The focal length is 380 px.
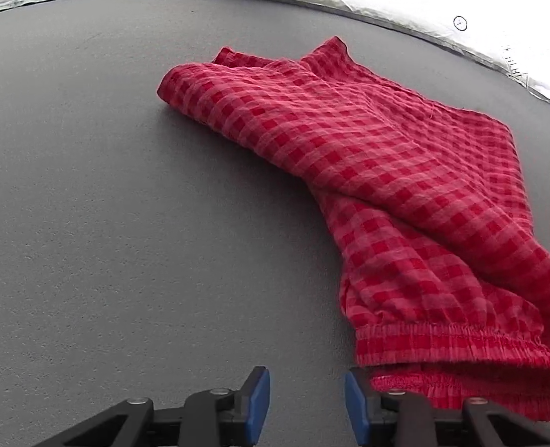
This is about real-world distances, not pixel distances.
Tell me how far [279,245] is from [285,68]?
0.550ft

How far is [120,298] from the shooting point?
209 mm

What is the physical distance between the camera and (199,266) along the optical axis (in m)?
0.232

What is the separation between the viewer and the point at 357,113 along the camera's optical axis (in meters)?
0.275

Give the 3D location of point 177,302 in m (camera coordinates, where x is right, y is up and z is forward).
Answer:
(-0.059, -0.045, 0.215)

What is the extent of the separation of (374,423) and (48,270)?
0.701 ft

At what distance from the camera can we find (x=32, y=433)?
15.0 centimetres

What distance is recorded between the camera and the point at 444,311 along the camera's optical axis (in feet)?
0.559

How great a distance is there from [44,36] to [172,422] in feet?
1.643

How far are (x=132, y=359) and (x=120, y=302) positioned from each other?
0.118 ft

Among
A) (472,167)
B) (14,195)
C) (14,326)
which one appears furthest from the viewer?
(472,167)

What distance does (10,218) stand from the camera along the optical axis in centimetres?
22.4

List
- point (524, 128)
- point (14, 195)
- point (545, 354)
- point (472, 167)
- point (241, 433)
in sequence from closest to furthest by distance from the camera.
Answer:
point (241, 433), point (545, 354), point (14, 195), point (472, 167), point (524, 128)

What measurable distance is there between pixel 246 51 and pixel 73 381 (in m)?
0.368

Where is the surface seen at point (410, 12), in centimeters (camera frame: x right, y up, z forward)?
(21.8, 37.5, 54.2)

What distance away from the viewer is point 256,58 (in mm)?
343

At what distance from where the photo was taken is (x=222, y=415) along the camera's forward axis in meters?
0.089

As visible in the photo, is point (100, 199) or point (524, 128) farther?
point (524, 128)

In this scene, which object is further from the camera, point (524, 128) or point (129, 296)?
point (524, 128)

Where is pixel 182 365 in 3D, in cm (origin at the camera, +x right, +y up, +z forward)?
(-5.3, -7.7, 19.3)

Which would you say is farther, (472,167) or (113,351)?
(472,167)

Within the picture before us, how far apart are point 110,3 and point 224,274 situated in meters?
0.471

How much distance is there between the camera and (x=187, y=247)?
0.780 ft
